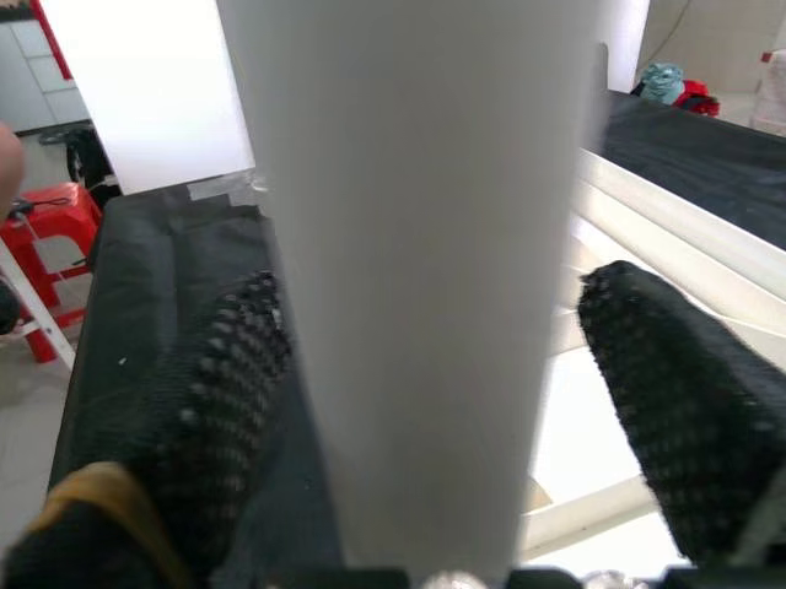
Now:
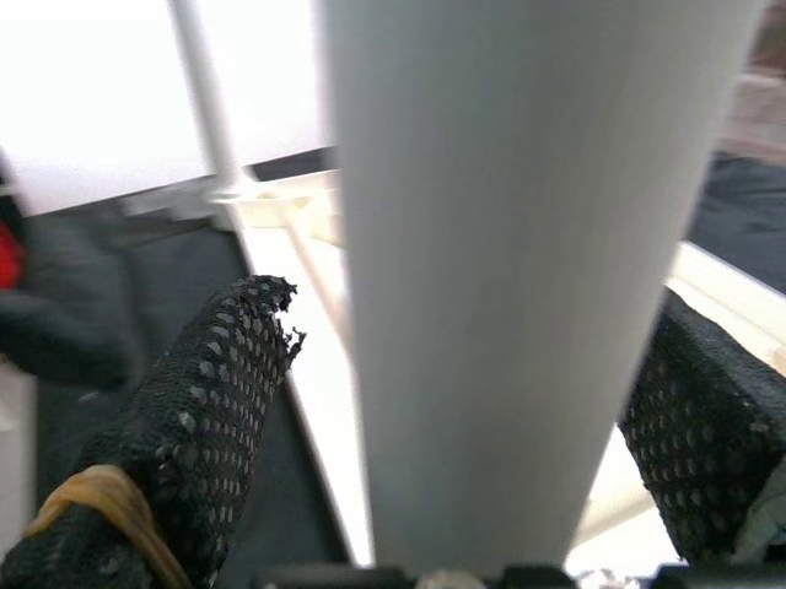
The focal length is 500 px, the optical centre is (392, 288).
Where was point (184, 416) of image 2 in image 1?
on the gripper
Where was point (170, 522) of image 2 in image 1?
on the gripper
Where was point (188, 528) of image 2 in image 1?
on the gripper
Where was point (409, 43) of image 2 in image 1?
out of view
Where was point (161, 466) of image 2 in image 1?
on the gripper
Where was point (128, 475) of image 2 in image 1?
on the gripper
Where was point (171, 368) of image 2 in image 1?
on the gripper
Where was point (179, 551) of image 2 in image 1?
on the gripper
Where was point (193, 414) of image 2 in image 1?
on the gripper
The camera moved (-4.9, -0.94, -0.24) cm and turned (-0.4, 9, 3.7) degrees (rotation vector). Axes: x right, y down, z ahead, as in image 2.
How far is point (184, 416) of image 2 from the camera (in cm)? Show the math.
Match in image 1: it moves with the camera, so can't triangulate
Estimated depth ≈ 6.1 cm
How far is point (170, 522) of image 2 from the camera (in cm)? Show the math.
Match in image 1: it moves with the camera, so can't triangulate
Estimated depth ≈ 5.8 cm
